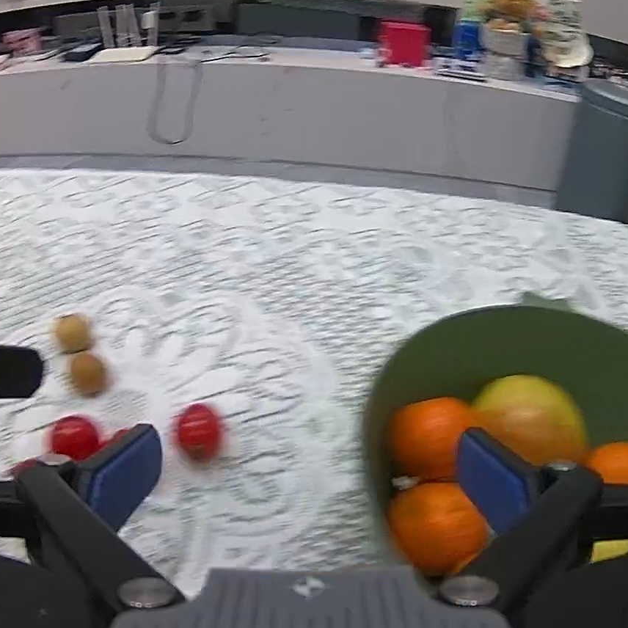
[request] If the photo were cut along a vertical line running between the yellow fruit near (528, 413) and the rounder red tomato near (198, 426), which piece would hold the yellow fruit near (528, 413), the right or left one?
[reply] Right.
[request] Would someone who claims the grey bin near (613, 132) lies right of the image centre be mistaken?
[reply] No.
[request] If someone said the yellow fruit near (528, 413) is to the right of the rounder red tomato near (198, 426) in this photo, would they be wrong?
[reply] No.
